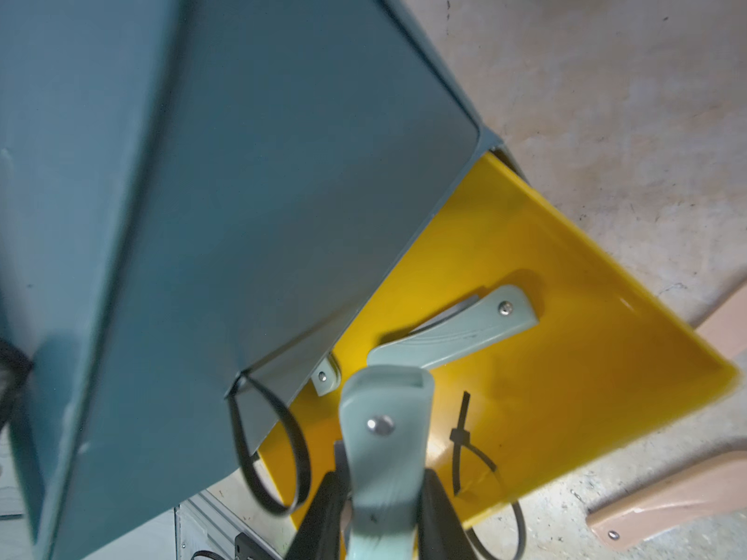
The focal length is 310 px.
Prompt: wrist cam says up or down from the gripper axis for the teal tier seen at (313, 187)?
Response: Needs to go up.

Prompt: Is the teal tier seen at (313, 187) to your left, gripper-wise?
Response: yes

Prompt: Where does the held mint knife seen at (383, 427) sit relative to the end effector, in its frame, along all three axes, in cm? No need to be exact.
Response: Travel 0 cm left, 3 cm up and 1 cm back.

